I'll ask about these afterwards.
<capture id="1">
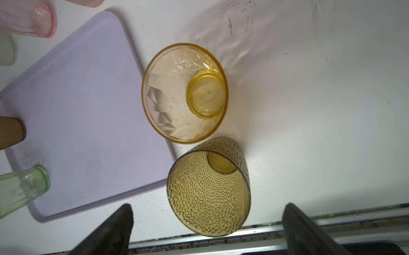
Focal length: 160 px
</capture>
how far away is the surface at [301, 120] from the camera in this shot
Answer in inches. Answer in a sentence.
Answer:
The z-distance from the camera to the surface at [301, 120] is 7.8 inches.
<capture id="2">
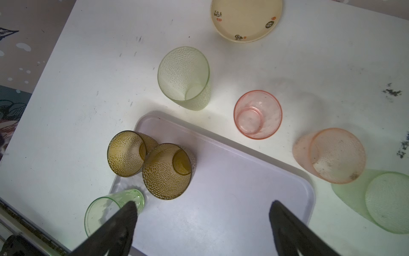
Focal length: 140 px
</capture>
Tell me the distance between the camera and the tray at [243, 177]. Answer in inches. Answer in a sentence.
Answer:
From the viewpoint of this photo, the tray at [243, 177] is 11.4 inches away.
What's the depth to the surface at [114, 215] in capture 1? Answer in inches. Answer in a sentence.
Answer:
The camera is separated from the surface at [114, 215] in capture 1 by 3.3 inches.
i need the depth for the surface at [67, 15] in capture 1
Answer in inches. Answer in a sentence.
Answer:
The distance between the lens and the surface at [67, 15] in capture 1 is 10.8 inches.
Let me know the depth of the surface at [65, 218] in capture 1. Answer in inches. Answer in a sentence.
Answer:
From the lens, the surface at [65, 218] in capture 1 is about 14.1 inches away.
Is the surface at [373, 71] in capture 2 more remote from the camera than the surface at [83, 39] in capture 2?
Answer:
No
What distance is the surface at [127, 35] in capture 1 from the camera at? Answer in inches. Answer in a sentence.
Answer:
The surface at [127, 35] in capture 1 appears at a camera distance of 9.5 inches.
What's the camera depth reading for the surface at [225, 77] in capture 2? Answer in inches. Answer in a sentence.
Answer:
The distance between the lens and the surface at [225, 77] in capture 2 is 12.5 inches.
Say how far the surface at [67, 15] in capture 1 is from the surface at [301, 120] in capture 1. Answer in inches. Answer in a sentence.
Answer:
The distance of the surface at [67, 15] in capture 1 from the surface at [301, 120] in capture 1 is about 15.9 inches.
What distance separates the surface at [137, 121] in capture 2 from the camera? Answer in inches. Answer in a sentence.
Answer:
The distance between the lens and the surface at [137, 121] in capture 2 is 13.3 inches.
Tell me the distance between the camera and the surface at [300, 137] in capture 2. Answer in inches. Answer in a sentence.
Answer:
The estimated depth of the surface at [300, 137] in capture 2 from the camera is 11.2 inches.
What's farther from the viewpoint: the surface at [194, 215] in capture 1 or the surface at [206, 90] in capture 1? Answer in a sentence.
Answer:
Between the surface at [194, 215] in capture 1 and the surface at [206, 90] in capture 1, the more distant from the lens is the surface at [206, 90] in capture 1.
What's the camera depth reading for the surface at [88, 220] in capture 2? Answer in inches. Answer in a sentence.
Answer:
Relative to the camera, the surface at [88, 220] in capture 2 sits at a depth of 9.7 inches.
